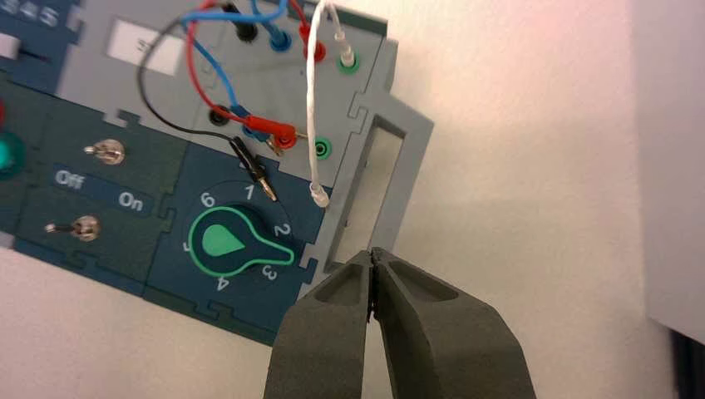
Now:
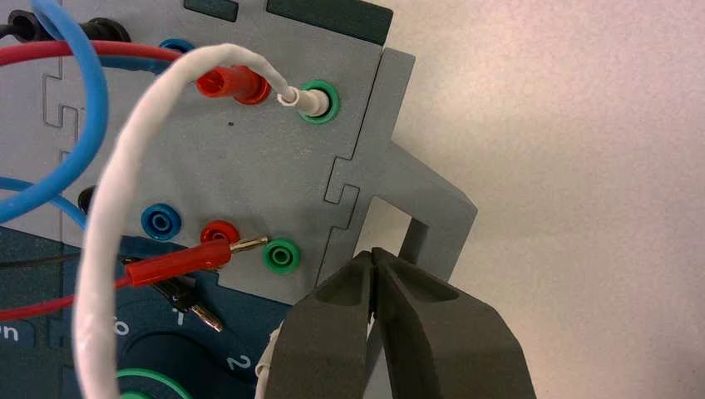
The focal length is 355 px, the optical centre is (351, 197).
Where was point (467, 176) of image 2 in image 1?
[441, 157]
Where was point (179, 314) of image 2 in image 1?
[249, 191]
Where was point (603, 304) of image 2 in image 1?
[553, 263]
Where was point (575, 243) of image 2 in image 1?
[524, 210]
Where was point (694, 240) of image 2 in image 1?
[609, 210]
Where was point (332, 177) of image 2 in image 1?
[353, 102]
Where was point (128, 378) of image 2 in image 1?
[215, 213]
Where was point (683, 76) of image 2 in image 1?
[574, 95]
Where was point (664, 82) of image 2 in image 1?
[563, 99]
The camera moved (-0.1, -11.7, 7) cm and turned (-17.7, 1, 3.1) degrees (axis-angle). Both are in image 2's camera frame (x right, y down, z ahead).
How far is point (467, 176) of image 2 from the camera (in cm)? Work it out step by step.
Same point in image 1: (441, 157)
Lens distortion: small
Without the rotation = (441, 157) rotated by (17.7, -1, -3.1) degrees = (437, 33)
Parallax in y = 33 - 176 = -143 px
Pixels from centre = 33 - 197 = -164 px
Depth = (focal length * move down - pixels from centre * move ahead) / parallax = (355 * (-11.7) - (-164) * 7) / (-143) = (-4153.5 - (-1148)) / (-143) = -3005.5 / (-143) = 21.0 cm
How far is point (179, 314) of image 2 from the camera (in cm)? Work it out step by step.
Same point in image 1: (249, 191)
Lens distortion: small
Without the rotation = (249, 191) rotated by (17.7, -1, -3.1) degrees = (233, 83)
Parallax in y = 83 - 314 = -231 px
Pixels from centre = 83 - 197 = -114 px
Depth = (focal length * move down - pixels from centre * move ahead) / parallax = (355 * (-11.7) - (-114) * 7) / (-231) = (-4153.5 - (-798)) / (-231) = -3355.5 / (-231) = 14.5 cm
